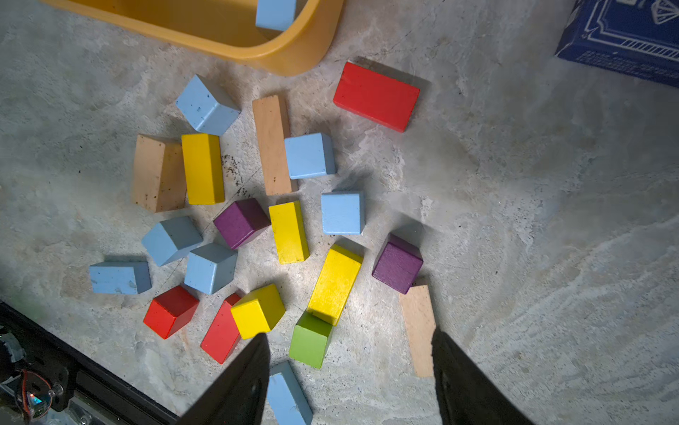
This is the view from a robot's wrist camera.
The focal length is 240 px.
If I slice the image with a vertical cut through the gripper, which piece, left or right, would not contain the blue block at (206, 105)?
right
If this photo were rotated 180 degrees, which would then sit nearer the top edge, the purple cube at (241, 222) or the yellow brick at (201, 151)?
the purple cube
